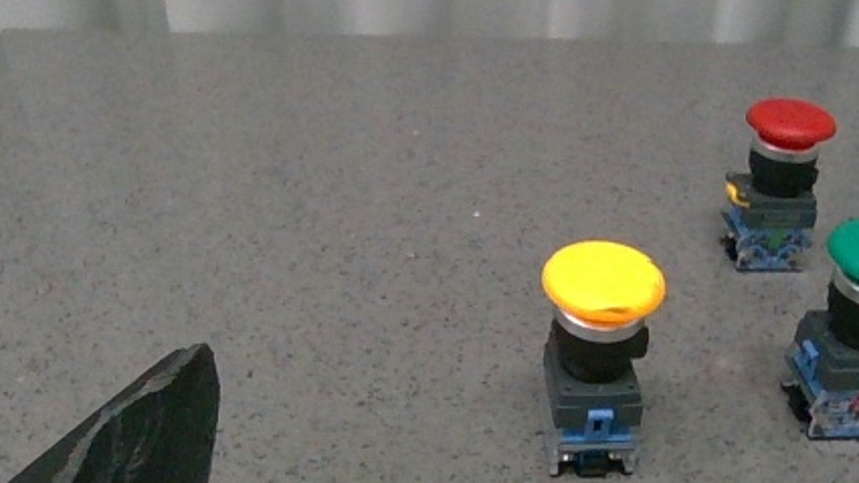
Does the yellow button at x=603, y=283 lie on the left-hand or right-hand side of the gripper?
Right, that's it.
By how much should the gripper move forward to bring its tips level with the yellow button at x=603, y=283?
Around 125mm to go.
